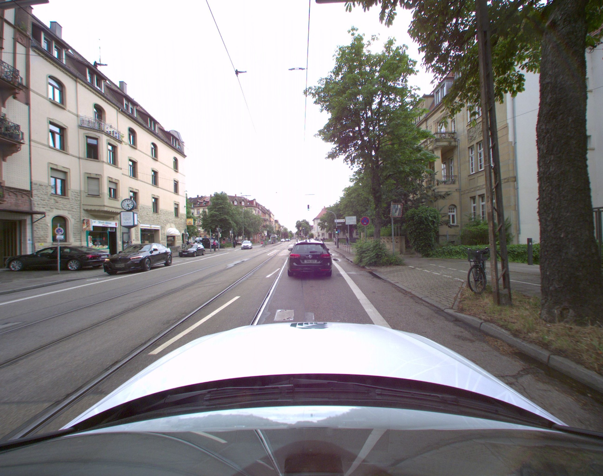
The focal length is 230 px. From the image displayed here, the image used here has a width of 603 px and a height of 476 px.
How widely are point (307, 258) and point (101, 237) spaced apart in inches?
976

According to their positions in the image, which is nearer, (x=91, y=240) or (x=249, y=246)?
(x=91, y=240)

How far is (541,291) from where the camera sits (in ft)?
11.7

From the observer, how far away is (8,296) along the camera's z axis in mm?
7585

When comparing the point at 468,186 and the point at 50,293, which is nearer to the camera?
the point at 50,293

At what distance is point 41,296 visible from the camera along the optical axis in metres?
7.13

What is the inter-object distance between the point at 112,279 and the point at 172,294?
20.1 feet

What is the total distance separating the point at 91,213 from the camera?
1937 centimetres

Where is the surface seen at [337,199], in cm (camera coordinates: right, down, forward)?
(731, -843, 5223)

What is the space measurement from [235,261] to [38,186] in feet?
47.1

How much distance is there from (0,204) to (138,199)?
12.1 m

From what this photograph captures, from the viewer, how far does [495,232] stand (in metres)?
4.44

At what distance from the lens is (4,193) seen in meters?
13.8

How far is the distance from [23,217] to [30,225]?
634 mm

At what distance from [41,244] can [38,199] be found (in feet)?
10.1

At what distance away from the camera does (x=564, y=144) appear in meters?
3.37

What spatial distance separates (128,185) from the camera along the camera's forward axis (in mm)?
24106

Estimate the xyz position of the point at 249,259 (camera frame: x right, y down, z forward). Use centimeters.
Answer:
(-452, 179, 1823)

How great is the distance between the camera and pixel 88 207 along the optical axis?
62.2 ft

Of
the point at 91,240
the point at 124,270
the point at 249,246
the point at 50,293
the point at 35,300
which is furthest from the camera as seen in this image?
the point at 249,246

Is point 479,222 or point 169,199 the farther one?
point 169,199

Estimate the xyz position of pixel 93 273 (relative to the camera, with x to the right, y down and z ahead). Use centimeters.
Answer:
(-1216, 211, 1293)

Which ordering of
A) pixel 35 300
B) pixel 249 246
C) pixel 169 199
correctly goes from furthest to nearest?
pixel 249 246
pixel 169 199
pixel 35 300
